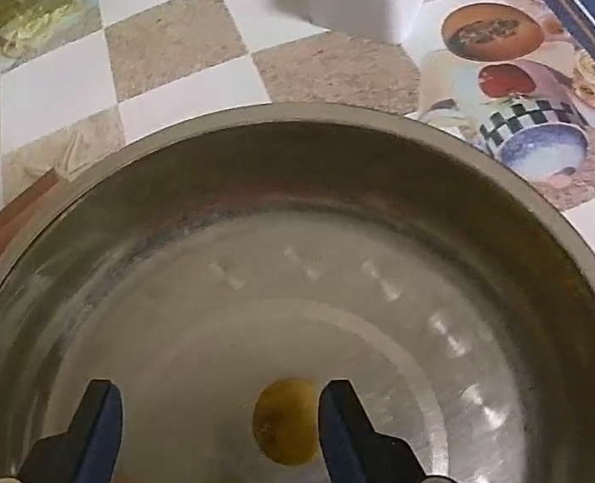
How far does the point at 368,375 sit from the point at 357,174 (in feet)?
0.22

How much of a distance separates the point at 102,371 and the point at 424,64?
0.610ft

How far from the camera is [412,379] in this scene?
165 mm

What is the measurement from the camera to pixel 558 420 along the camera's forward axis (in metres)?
0.15

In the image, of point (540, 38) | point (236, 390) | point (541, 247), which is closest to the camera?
point (541, 247)

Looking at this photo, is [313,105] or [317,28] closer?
[313,105]

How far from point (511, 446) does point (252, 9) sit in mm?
224

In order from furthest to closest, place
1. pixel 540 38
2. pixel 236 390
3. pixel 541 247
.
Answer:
1. pixel 540 38
2. pixel 236 390
3. pixel 541 247

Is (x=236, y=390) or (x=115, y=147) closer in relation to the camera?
(x=236, y=390)

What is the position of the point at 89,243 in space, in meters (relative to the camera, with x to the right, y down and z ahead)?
(-0.076, 0.000, 0.179)

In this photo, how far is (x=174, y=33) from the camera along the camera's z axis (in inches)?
9.52

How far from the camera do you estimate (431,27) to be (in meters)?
0.22

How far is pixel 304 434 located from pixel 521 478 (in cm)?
7.6

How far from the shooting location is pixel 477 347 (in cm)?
16.5

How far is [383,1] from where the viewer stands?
0.20m

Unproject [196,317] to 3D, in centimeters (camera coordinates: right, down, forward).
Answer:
(-3.6, 2.7, 18.2)

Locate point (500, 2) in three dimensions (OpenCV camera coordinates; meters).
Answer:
(0.106, -0.119, 0.226)

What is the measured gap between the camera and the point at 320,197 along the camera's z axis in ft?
0.61

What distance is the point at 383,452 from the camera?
9.1 centimetres

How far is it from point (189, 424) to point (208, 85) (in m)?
0.15

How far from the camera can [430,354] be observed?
167 mm

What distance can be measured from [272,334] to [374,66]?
0.12 metres

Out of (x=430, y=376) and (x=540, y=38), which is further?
(x=540, y=38)
